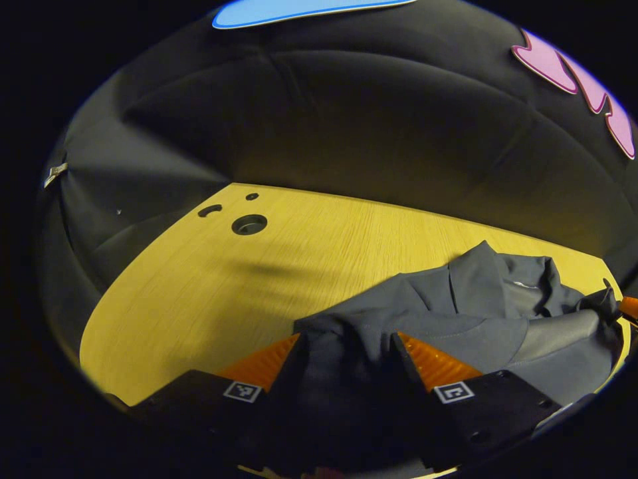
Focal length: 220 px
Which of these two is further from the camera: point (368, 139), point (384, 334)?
point (368, 139)

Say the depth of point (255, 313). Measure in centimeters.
18.7

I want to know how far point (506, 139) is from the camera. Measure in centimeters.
15.8

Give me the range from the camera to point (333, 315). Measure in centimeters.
17.1

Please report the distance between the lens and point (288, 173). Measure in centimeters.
35.1

